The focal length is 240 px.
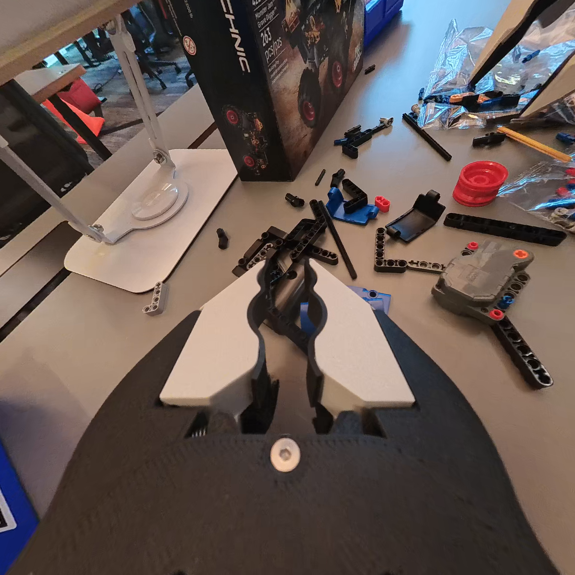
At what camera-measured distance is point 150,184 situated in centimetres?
33.2

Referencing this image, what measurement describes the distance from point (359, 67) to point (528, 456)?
46.9 centimetres

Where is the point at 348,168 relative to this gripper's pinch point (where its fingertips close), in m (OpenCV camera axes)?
(0.065, -0.113, 0.108)

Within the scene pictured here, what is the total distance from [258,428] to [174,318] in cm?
11.9

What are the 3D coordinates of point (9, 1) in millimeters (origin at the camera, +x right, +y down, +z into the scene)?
(-156, -161, 136)

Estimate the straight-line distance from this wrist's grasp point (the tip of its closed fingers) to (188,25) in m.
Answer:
0.195

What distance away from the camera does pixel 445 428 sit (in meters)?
0.057

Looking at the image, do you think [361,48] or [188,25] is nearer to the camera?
[188,25]

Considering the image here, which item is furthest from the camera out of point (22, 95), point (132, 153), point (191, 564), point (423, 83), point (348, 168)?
point (22, 95)

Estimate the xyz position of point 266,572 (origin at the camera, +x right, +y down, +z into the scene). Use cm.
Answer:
(-0.3, 4.3, 3.6)

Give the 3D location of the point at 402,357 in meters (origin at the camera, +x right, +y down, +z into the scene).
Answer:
(0.036, 0.022, 0.075)

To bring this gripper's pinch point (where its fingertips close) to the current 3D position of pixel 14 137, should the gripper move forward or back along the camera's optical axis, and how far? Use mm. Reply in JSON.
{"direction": "forward", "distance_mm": 705}

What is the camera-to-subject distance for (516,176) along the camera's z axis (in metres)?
0.203

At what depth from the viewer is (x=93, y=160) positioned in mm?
2280

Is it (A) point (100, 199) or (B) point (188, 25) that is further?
(A) point (100, 199)

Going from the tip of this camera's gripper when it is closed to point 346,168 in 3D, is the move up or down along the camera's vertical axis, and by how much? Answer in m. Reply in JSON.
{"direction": "up", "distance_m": 0.113}

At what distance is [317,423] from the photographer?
0.488ft

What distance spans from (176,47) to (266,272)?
15.841ft

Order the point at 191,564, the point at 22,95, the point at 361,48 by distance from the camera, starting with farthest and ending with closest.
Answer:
the point at 22,95 → the point at 361,48 → the point at 191,564

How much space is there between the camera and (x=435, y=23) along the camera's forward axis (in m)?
0.382

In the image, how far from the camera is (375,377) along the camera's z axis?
0.069 metres

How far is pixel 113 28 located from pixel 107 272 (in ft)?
0.718

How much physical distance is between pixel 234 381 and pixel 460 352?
0.148 meters

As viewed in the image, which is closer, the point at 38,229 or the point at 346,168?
the point at 346,168

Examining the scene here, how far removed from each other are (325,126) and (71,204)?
0.389 m

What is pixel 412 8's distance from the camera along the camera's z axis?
0.430 m

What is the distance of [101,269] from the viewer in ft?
0.874
